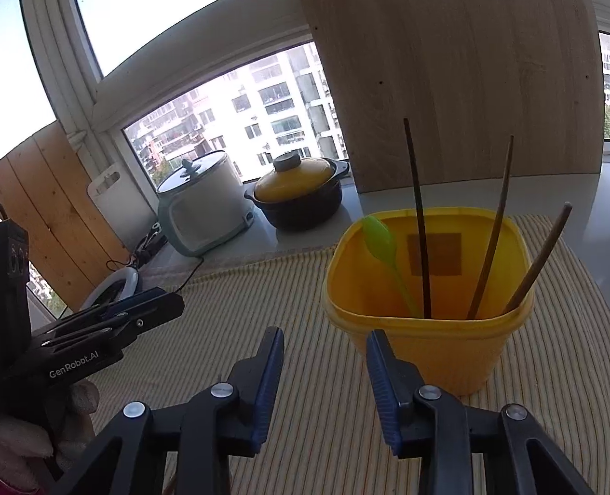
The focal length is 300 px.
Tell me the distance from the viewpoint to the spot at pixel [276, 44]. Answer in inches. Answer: 18.5 in
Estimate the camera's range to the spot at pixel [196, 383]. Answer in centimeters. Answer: 33.8 cm
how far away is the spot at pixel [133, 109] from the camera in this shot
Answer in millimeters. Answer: 589 mm
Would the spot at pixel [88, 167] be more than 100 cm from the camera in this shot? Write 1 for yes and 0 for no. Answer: 0
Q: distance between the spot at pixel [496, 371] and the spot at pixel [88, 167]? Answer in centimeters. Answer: 95.8 cm
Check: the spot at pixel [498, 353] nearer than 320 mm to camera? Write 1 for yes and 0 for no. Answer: 1
